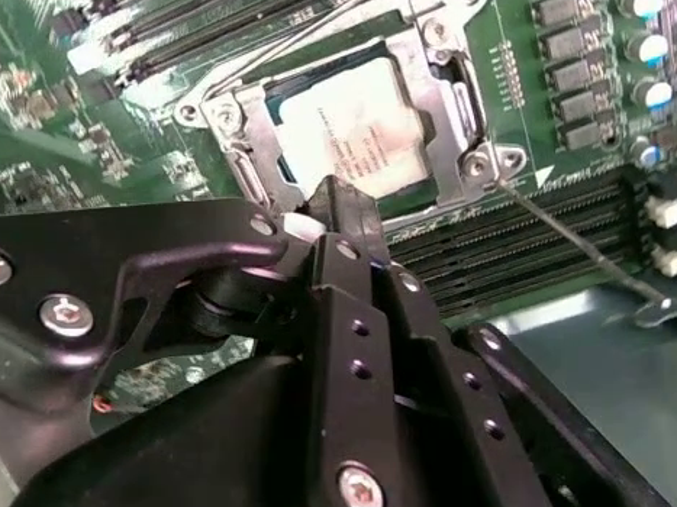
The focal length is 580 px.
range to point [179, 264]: 0.096 metres
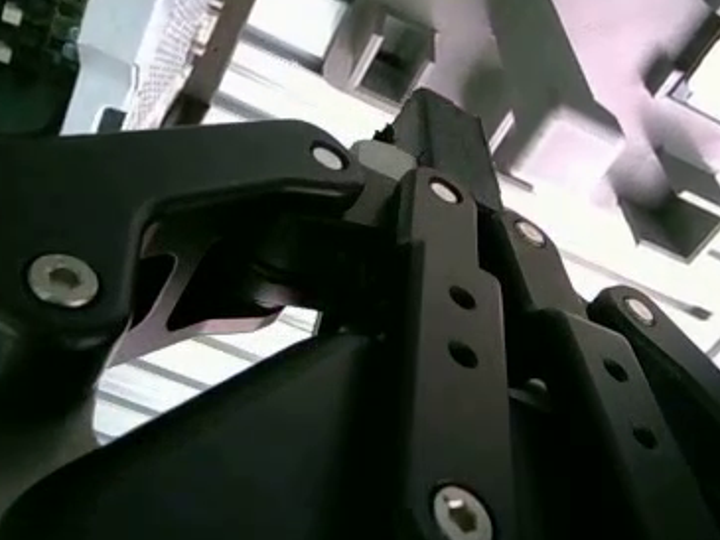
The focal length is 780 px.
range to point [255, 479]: 0.071 metres
